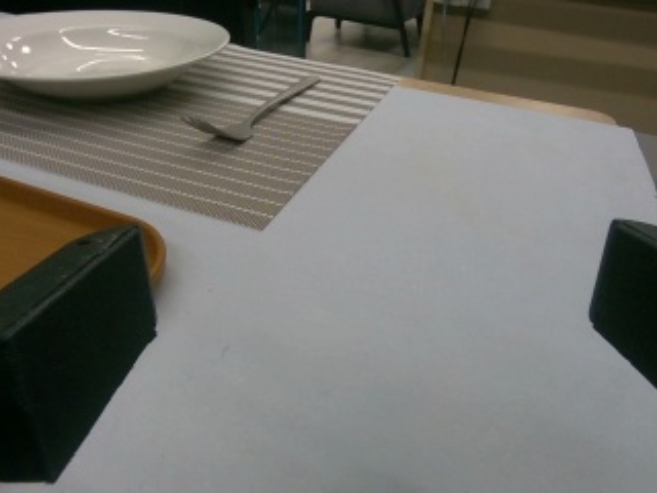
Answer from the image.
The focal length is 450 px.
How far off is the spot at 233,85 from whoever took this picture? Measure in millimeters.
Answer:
Somewhere near 398 mm.
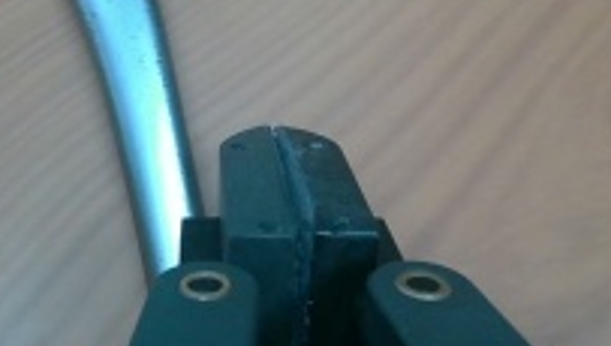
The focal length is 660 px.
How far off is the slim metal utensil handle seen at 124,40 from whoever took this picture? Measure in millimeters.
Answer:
Somewhere near 108 mm.
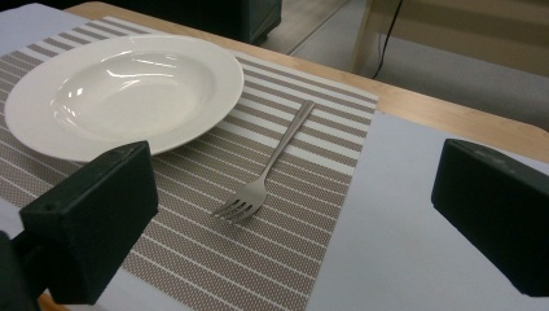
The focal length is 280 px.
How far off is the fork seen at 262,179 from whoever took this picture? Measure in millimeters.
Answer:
Somewhere near 246 mm.
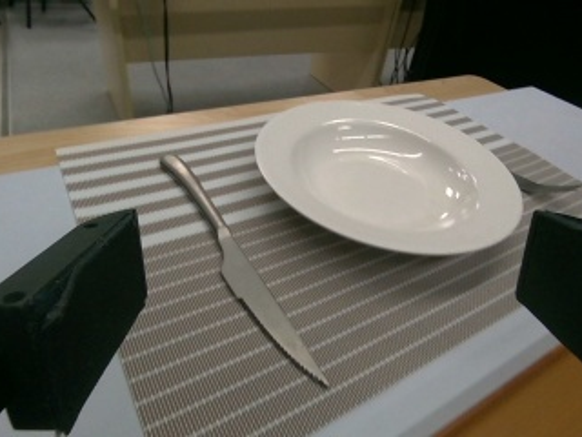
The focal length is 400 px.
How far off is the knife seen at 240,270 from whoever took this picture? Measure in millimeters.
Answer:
Somewhere near 257 mm.
